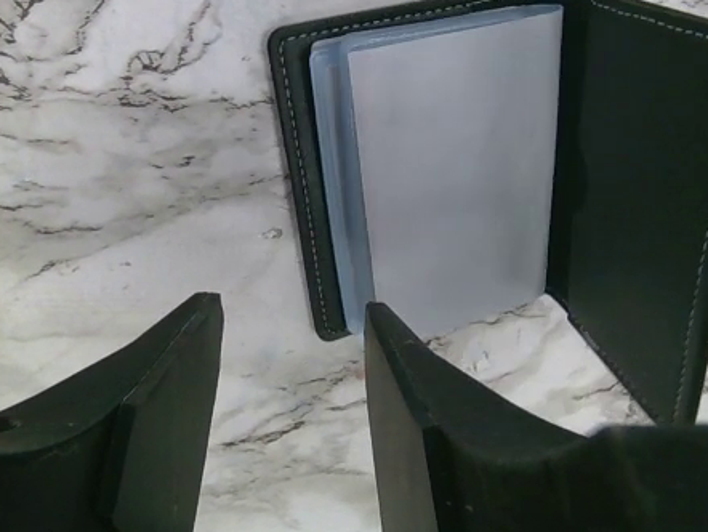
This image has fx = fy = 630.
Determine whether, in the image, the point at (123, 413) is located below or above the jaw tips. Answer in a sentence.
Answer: The point at (123, 413) appears below the jaw tips in the image.
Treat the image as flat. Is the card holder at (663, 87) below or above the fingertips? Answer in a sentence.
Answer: In the image, the card holder at (663, 87) is above the fingertips.
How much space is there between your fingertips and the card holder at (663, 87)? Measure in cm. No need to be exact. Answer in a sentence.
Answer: From the end effector fingertips to the card holder at (663, 87) it is 10 cm.
